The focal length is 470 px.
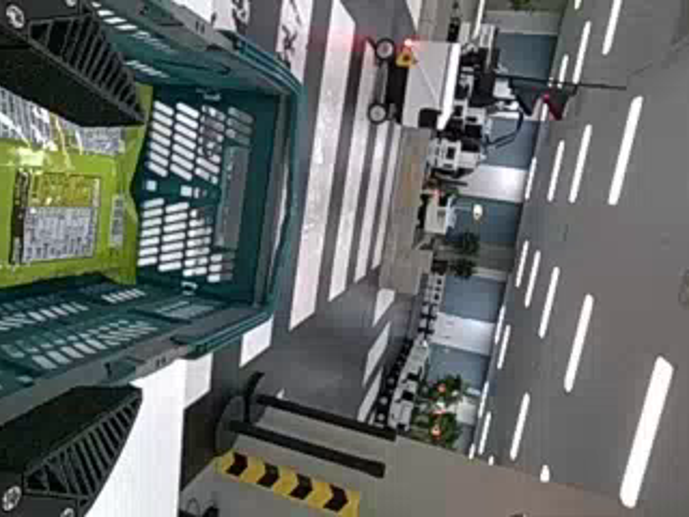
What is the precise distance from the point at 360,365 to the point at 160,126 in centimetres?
633.3

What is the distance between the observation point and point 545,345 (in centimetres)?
777.1

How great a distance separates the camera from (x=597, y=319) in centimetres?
547.9

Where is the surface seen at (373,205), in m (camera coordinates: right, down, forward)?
(0.320, -0.598, 5.318)

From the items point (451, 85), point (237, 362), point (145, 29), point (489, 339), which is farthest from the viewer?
point (489, 339)

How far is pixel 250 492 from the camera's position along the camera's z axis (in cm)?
249.5

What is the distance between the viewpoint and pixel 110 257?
13.84 inches

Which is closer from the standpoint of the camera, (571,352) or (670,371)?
(670,371)

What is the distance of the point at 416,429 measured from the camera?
9972mm

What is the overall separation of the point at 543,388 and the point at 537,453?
37.70 inches

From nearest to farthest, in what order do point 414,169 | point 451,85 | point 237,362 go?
point 237,362, point 451,85, point 414,169

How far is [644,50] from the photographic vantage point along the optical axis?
18.458 feet

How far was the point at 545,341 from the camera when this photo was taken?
7.818 meters

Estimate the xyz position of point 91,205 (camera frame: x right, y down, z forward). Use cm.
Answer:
(-17.7, -3.7, 31.5)

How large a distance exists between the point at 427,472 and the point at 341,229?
6.920ft

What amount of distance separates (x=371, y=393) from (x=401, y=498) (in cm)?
585.0

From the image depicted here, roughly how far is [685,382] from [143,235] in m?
3.961

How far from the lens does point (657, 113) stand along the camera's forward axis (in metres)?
4.914

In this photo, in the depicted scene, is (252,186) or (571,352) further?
(571,352)

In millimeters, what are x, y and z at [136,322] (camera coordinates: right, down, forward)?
(-146, 45, 319)

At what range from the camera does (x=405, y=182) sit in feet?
22.542

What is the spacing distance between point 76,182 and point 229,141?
13.4cm
